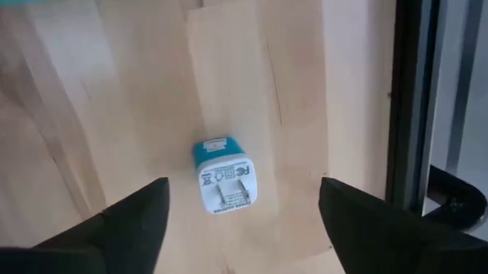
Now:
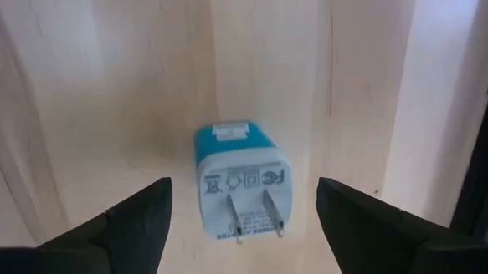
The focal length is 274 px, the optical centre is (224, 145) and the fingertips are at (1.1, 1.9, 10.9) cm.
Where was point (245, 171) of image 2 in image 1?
[225, 169]
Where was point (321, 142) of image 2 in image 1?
[278, 142]
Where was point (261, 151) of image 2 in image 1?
[233, 156]
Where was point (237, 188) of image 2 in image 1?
[221, 180]
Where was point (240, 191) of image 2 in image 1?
[224, 182]
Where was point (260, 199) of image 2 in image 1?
[237, 185]
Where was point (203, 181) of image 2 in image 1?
[201, 178]
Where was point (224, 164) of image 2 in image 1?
[212, 166]
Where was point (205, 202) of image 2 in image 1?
[203, 191]
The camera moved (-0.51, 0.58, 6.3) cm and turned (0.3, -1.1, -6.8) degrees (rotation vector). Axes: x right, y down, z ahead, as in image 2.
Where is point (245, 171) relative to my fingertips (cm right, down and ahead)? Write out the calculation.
Same point in image 1: (225, 169)
Lens distortion: small
Corrected for the turn = (225, 169) rotated by (-0.3, 1.1, 6.8) degrees = (227, 171)
Parallax in x = 227 - 245 = -18 px
Pixels from centre = 227 - 224 = 3 px
Depth = (focal length · move right - pixels from centre · move ahead) / parallax = (274 · (-0.51) - 3 · 6.3) / (-18) = (-139.74 - 18.9) / (-18) = -158.64 / (-18) = 8.8 cm
Right of the camera = (x - centre x) · depth / focal length = (245 - 224) · 8.8 / 274 = 0.7 cm
Down from the camera = (y - centre y) · depth / focal length = (171 - 145) · 8.8 / 274 = 0.8 cm
From the fingertips = (right, down, depth) - fingertips = (0.7, 0.8, 8.8) - (1.1, 1.9, 10.9) = (-0.4, -1.1, -2.1) cm
Would the fingertips close on that exact spot? maybe
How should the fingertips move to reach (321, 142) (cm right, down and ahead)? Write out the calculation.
Same point in image 1: (278, 142)
Lens distortion: small
Corrected for the turn = (278, 142) rotated by (-0.3, 1.1, 6.8) degrees = (283, 150)
Parallax in x = 283 - 321 = -38 px
Pixels from centre = 283 - 224 = 59 px
Depth = (focal length · move right - pixels from centre · move ahead) / parallax = (274 · (-0.51) - 59 · 6.3) / (-38) = (-139.74 - 371.7) / (-38) = -511.44 / (-38) = 13.5 cm
Right of the camera = (x - centre x) · depth / focal length = (321 - 224) · 13.5 / 274 = 4.8 cm
Down from the camera = (y - centre y) · depth / focal length = (142 - 145) · 13.5 / 274 = -0.1 cm
From the fingertips = (right, down, depth) - fingertips = (4.8, -0.1, 13.5) - (1.1, 1.9, 10.9) = (3.7, -2.0, 2.6) cm
Would the fingertips close on that exact spot? no
